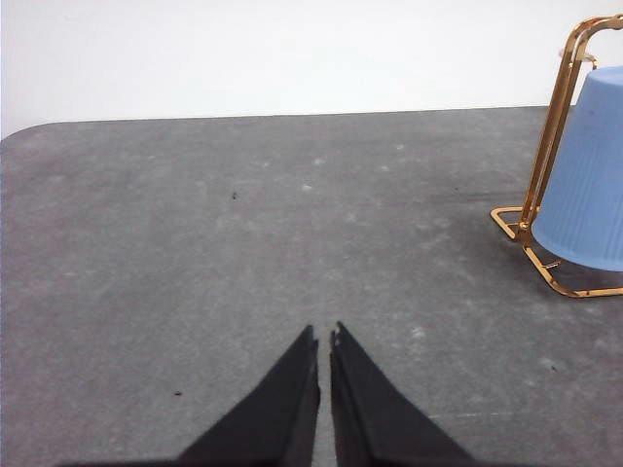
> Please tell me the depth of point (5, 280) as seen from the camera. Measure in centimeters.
34.5 cm
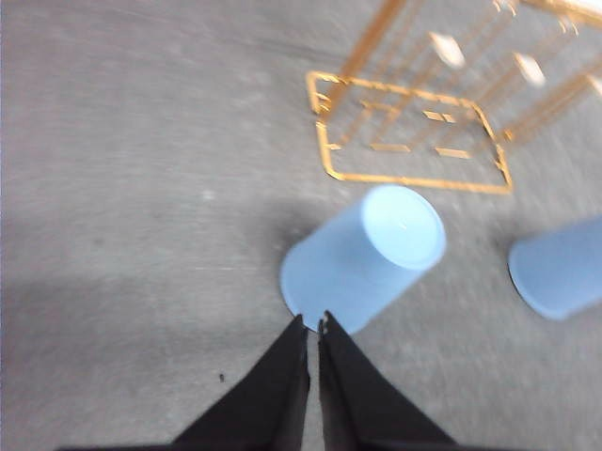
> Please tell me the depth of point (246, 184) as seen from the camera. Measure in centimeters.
36.0 cm
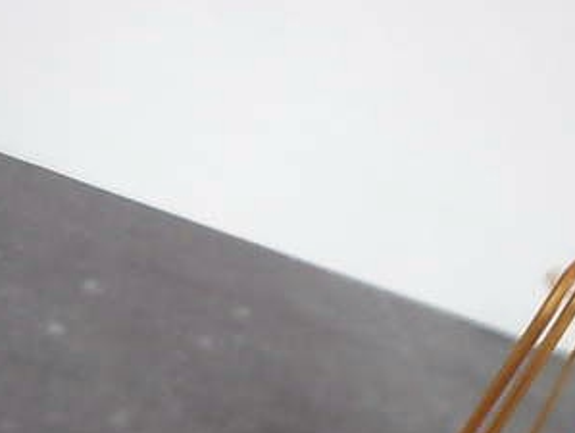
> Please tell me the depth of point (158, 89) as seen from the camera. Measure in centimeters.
70.6 cm
